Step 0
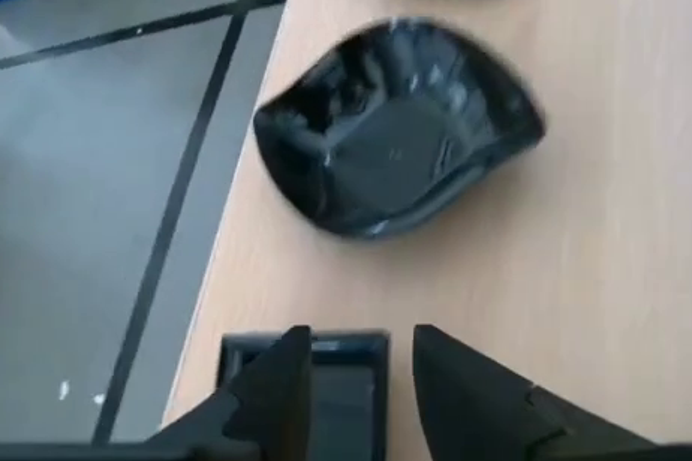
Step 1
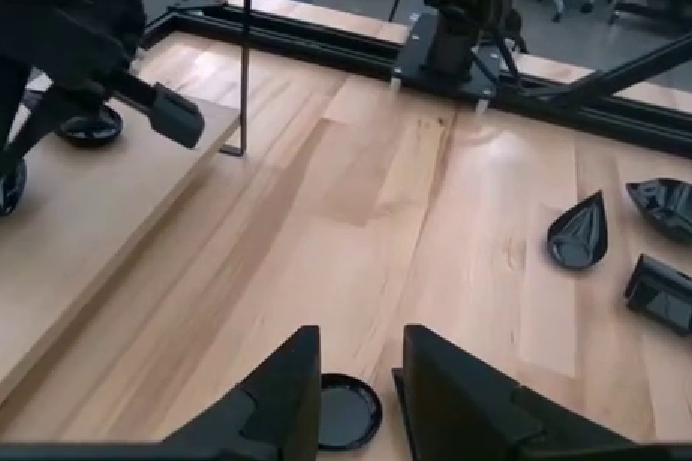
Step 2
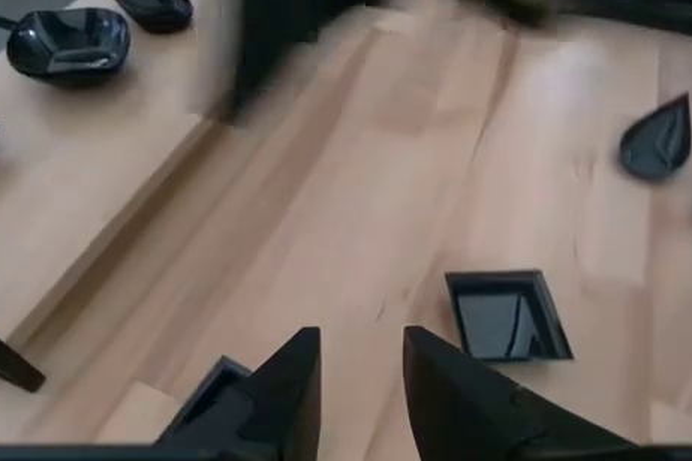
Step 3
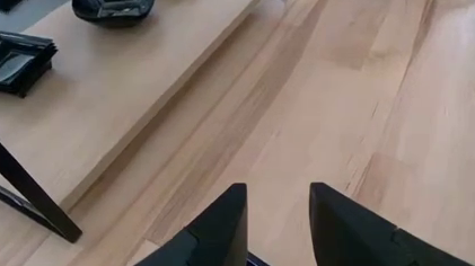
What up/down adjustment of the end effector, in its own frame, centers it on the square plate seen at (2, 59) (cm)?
1.0 cm up
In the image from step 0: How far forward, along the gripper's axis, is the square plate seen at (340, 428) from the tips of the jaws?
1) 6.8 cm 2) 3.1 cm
2
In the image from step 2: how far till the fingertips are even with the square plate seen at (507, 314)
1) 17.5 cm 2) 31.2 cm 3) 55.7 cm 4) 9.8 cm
1
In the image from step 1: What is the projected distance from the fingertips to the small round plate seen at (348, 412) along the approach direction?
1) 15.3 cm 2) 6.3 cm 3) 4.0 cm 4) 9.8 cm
1
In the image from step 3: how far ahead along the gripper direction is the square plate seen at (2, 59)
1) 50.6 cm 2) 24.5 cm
2
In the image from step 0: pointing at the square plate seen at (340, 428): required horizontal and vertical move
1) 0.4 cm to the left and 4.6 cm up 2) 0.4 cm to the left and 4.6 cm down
2
